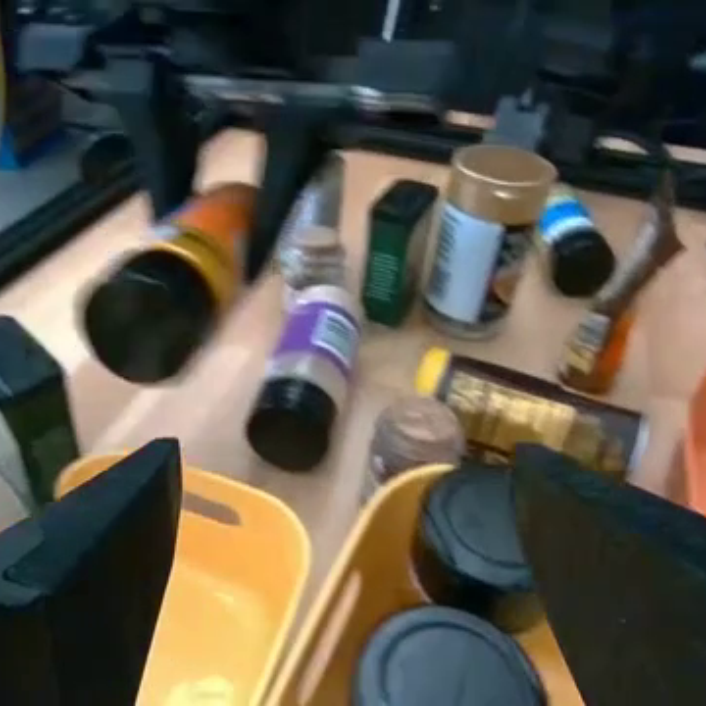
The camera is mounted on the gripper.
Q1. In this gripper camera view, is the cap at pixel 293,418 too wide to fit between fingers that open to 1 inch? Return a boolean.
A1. true

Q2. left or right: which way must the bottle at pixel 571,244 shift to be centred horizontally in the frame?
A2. left

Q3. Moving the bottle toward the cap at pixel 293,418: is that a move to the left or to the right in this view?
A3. left

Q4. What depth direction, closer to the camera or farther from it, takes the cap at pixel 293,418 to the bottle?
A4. farther

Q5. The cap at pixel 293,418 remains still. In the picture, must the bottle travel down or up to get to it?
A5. down

